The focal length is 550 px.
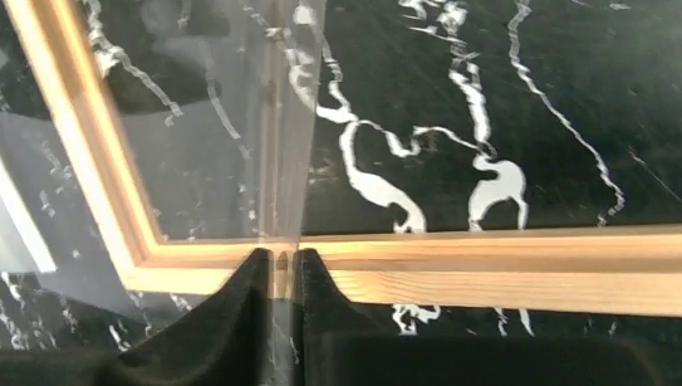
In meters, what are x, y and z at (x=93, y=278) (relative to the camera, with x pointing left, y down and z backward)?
(0.153, 0.053, -0.326)

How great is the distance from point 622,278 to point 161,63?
195mm

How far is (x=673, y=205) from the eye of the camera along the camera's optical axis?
171 mm

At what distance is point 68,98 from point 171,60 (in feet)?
0.18

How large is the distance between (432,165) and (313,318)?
11.8 cm

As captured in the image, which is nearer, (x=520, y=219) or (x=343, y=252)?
(x=520, y=219)

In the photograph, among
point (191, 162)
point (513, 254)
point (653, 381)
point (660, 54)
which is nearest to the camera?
point (653, 381)

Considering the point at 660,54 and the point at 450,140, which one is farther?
the point at 450,140

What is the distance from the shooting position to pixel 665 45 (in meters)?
0.16

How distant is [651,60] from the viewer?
0.522 ft

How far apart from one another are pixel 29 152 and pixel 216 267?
0.469ft

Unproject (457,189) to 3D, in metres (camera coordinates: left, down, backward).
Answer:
(-0.042, -0.001, -0.200)

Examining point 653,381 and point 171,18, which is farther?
point 171,18

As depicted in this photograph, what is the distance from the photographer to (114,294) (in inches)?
12.71

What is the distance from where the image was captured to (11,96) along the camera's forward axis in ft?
0.95

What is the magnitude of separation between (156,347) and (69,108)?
0.675 ft

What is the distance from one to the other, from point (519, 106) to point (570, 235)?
0.05m

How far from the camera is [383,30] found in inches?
7.40

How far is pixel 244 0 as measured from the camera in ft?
0.67

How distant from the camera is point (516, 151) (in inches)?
7.29

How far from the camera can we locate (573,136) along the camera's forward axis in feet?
0.58

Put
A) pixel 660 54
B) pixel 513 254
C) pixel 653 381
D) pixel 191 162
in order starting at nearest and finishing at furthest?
1. pixel 653 381
2. pixel 660 54
3. pixel 513 254
4. pixel 191 162

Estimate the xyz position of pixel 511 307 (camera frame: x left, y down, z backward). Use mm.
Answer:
(-58, 39, -188)
